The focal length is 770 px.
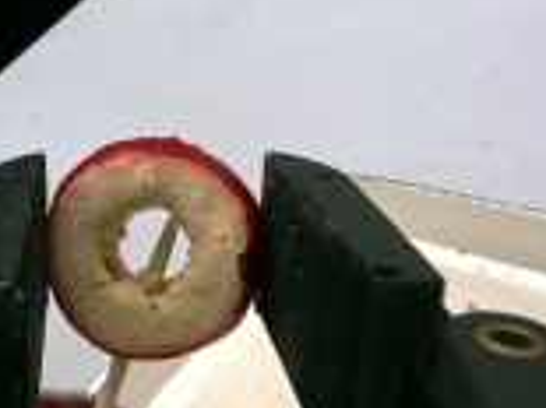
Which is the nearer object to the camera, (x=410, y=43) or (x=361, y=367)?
(x=361, y=367)

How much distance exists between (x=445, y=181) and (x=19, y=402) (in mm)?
229

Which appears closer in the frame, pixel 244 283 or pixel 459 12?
pixel 244 283

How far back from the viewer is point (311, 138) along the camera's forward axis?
329mm

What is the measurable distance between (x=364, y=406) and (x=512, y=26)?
28.5cm

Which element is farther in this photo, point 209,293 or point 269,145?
point 269,145

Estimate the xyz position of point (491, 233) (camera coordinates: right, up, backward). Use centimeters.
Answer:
(6.0, -0.8, -24.2)

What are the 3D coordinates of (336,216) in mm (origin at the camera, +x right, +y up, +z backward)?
(6, -1, -83)

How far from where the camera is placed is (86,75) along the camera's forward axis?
1.546 feet

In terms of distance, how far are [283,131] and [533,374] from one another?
276 mm

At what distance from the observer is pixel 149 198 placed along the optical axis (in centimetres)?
8.4

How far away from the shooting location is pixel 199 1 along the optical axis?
485mm

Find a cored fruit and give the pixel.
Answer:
(149, 251)

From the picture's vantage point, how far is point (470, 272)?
24.4 cm

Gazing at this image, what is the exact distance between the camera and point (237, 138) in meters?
0.351

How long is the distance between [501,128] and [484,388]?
0.235m

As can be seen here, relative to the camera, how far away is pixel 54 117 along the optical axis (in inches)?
17.51

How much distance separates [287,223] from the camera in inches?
3.63
